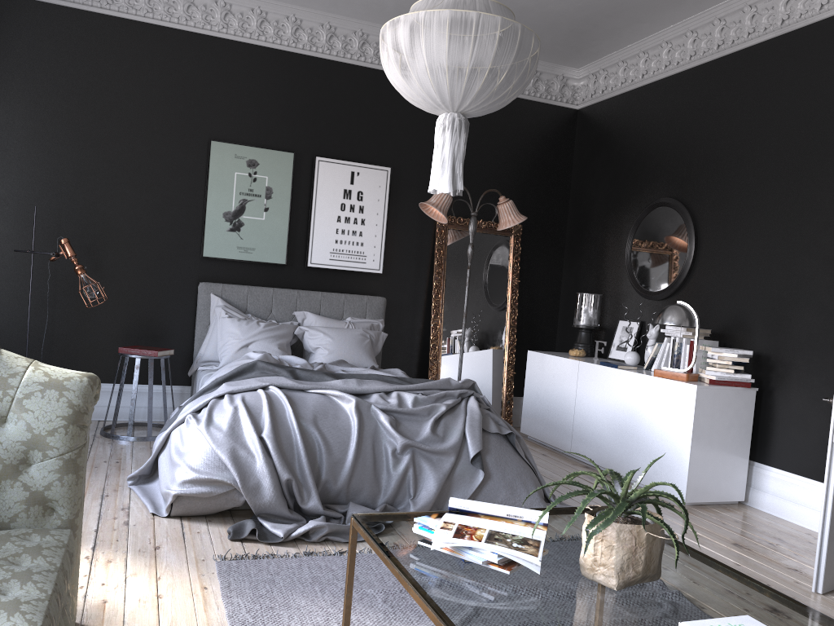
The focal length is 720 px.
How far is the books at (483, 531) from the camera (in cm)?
220.6
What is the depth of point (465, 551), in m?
2.245
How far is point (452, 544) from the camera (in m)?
2.264
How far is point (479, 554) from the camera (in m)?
2.224
